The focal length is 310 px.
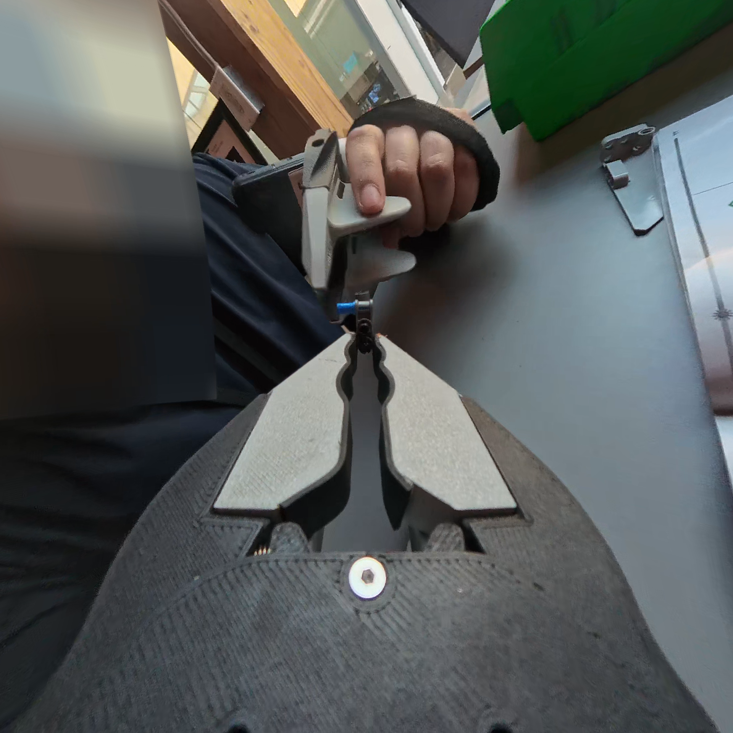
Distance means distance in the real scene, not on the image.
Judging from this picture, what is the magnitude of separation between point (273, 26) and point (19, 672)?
1177 mm

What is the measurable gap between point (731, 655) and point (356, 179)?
0.232m

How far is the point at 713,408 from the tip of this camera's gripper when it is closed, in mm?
130

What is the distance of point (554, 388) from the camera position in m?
0.149

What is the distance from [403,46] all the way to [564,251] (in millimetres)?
5310

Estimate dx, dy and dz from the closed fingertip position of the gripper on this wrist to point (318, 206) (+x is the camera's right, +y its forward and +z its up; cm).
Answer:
(-2.5, 1.3, 7.2)

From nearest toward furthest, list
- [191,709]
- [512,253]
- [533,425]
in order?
1. [191,709]
2. [533,425]
3. [512,253]

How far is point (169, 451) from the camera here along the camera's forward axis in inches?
10.29

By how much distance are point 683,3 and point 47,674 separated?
1.983 ft

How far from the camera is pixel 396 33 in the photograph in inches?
147.16

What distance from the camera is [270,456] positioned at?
75 millimetres

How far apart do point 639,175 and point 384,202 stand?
6.05 inches

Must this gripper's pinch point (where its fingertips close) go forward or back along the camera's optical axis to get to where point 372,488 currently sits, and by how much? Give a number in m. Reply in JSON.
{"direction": "forward", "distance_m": 0.040}

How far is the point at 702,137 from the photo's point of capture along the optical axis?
0.162 metres

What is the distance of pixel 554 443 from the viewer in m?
0.136

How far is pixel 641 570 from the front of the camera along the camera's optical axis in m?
0.098

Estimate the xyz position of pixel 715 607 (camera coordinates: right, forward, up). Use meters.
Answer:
(0.097, 0.085, -0.067)

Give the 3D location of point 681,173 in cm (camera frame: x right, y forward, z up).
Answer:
(16.1, 15.7, 9.8)

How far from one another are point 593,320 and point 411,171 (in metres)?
0.140

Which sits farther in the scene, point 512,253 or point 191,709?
point 512,253

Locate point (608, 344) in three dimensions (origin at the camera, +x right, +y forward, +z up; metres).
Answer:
(0.113, 0.143, 0.010)

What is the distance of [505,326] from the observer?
0.191 metres

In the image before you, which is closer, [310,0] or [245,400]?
[245,400]

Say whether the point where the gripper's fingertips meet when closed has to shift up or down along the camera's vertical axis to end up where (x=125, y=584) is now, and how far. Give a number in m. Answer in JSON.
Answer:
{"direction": "down", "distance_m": 0.051}

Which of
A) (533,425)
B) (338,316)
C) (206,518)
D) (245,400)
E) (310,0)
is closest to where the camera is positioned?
(206,518)

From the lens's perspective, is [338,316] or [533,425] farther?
[338,316]

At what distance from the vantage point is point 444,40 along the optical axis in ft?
2.906
